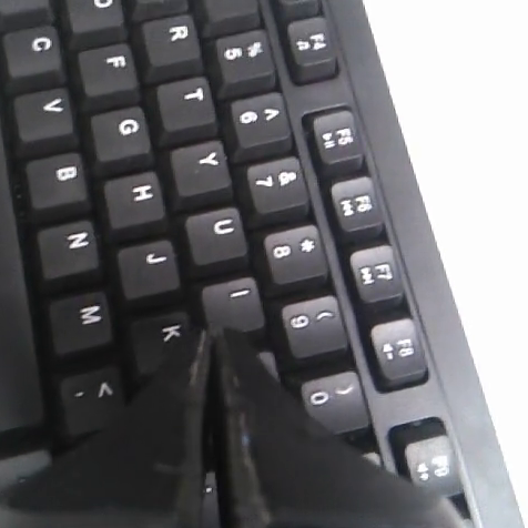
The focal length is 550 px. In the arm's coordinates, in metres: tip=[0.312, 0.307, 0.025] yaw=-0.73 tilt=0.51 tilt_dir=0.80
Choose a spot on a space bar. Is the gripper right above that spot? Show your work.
Space bar: pixel (2, 363)
Going straight down, the gripper lands at: (209, 389)
Error right in the image ≈ -0.051 m
Error up in the image ≈ 0.006 m
Image right, in the arm's axes = (cos(yaw), sin(yaw)) = (cos(-0.73), sin(-0.73)) = (0.745, -0.667)
Image up, in the arm's axes = (-sin(yaw), cos(yaw)) = (0.667, 0.745)
Move = error right × image right + error up × image up = -0.051 × (0.745, -0.667) + 0.006 × (0.667, 0.745) = (-0.034, 0.038) m
New position = tip + move = (0.312, 0.307) + (-0.034, 0.038) = (0.278, 0.345) m
Length of the move = √((-0.034)² + 0.038²) = 0.051 m
Lined up (within 0.02 m)? 0.051 ≥ 0.02, so no
